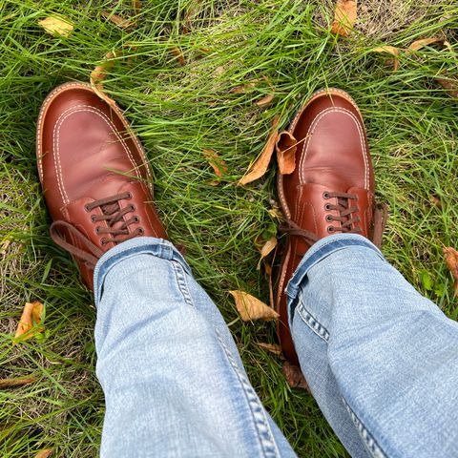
How much distance separates the camera from the brown leather boot at 323,186? Answer in a sentence.
The estimated depth of the brown leather boot at 323,186 from the camera is 78.9 cm.
Judging by the image, how wide do you think the brown leather boot at 323,186 is? Answer in a sentence.
The brown leather boot at 323,186 is approximately 10.6 cm in width.
the depth at the jeans hem at 132,251? Answer in a sentence.
Along the camera's viewing axis, the jeans hem at 132,251 is 70.3 cm out.
Report the longest visible dimension of the brown leather boot at 323,186. Answer in a sentence.
The longest side of the brown leather boot at 323,186 is approximately 30.0 cm.
